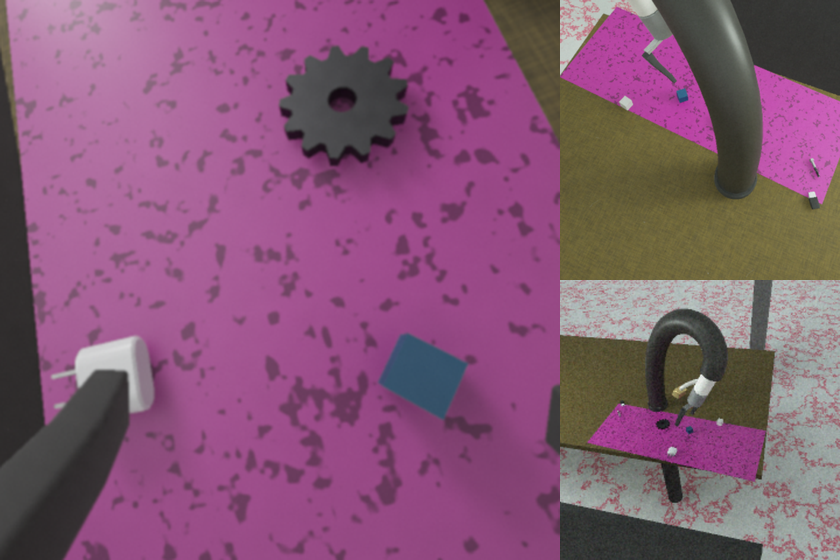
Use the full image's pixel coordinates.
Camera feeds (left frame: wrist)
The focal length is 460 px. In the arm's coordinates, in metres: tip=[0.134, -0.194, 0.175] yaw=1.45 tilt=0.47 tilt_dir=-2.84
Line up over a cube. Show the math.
Cube: pixel (423, 374)
Going straight down, the gripper lands at: (334, 379)
Error right in the image: about 0.031 m
Error up in the image: about 0.005 m
Image right, in the arm's axes = (cos(yaw), sin(yaw)) = (cos(1.45), sin(1.45)) = (0.121, 0.993)
Image up, in the arm's axes = (-sin(yaw), cos(yaw)) = (-0.993, 0.121)
Move = error right * image right + error up * image up = 0.031 * (0.121, 0.993) + 0.005 * (-0.993, 0.121) = (-0.001, 0.031) m
Target = tip + move = (0.134, -0.194) + (-0.001, 0.031) = (0.133, -0.163) m
Distance to move = sqrt((-0.001)^2 + 0.031^2) = 0.031 m
Already lined up (within 0.02 m)? 0.031 >= 0.02, so no
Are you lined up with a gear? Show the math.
Gear: pixel (352, 86)
Going straight down, the gripper lands at: (334, 379)
Error right in the image: about 0.012 m
Error up in the image: about 0.129 m
Image right, in the arm's axes = (cos(yaw), sin(yaw)) = (cos(1.45), sin(1.45)) = (0.121, 0.993)
Image up, in the arm's axes = (-sin(yaw), cos(yaw)) = (-0.993, 0.121)
Move = error right * image right + error up * image up = 0.012 * (0.121, 0.993) + 0.129 * (-0.993, 0.121) = (-0.127, 0.028) m
Target = tip + move = (0.134, -0.194) + (-0.127, 0.028) = (0.007, -0.166) m
Distance to move = sqrt((-0.127)^2 + 0.028^2) = 0.130 m
Lined up (within 0.02 m)? 0.130 >= 0.02, so no
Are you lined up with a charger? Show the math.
Charger: pixel (118, 358)
Going straight down, the gripper lands at: (334, 379)
Error right in the image: about -0.089 m
Error up in the image: about 0.006 m
Image right, in the arm's axes = (cos(yaw), sin(yaw)) = (cos(1.45), sin(1.45)) = (0.121, 0.993)
Image up, in the arm's axes = (-sin(yaw), cos(yaw)) = (-0.993, 0.121)
Move = error right * image right + error up * image up = -0.089 * (0.121, 0.993) + 0.006 * (-0.993, 0.121) = (-0.017, -0.088) m
Target = tip + move = (0.134, -0.194) + (-0.017, -0.088) = (0.117, -0.282) m
Distance to move = sqrt((-0.017)^2 + (-0.088)^2) = 0.090 m
Lined up (within 0.02 m)? 0.090 >= 0.02, so no
